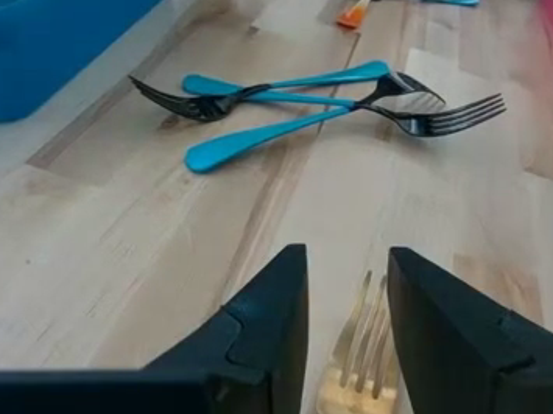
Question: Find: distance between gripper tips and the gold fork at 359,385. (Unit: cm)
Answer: 10.1 cm

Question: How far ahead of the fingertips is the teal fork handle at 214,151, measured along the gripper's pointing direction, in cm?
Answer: 16.7 cm

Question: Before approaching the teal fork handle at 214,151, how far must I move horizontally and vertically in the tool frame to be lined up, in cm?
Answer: 6.0 cm left, 2.4 cm down

